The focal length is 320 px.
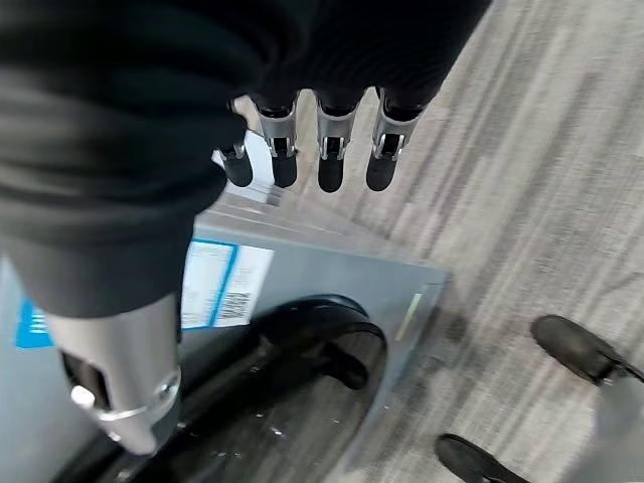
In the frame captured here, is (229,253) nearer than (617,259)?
Yes

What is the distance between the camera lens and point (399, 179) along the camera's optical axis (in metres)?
0.693

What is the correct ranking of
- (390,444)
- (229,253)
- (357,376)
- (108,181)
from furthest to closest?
1. (390,444)
2. (357,376)
3. (229,253)
4. (108,181)

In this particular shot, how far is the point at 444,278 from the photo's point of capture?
1.987 feet

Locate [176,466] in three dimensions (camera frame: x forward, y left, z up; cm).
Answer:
(17.7, 7.2, -11.8)

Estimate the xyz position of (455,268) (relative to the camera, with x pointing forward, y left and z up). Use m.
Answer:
(0.613, -0.289, -0.024)

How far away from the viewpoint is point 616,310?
1.586 ft

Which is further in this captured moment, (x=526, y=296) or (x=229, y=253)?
(x=526, y=296)

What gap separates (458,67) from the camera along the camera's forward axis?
641 mm

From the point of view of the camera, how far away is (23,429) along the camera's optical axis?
0.404 ft

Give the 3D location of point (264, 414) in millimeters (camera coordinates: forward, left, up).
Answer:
(214, 28, -107)

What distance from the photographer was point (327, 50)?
63 millimetres

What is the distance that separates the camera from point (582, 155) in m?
0.520

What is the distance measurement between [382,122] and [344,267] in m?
0.159

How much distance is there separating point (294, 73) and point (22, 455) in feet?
0.574

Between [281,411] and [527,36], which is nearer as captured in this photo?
[281,411]

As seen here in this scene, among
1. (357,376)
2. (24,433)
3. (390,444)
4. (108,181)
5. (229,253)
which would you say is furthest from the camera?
(390,444)

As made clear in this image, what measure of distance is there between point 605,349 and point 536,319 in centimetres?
9.4

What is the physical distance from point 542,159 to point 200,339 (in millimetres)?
636

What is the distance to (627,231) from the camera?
483 millimetres

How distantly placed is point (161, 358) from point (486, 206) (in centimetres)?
64.8

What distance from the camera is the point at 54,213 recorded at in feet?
0.142

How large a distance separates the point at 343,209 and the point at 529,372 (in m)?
0.487
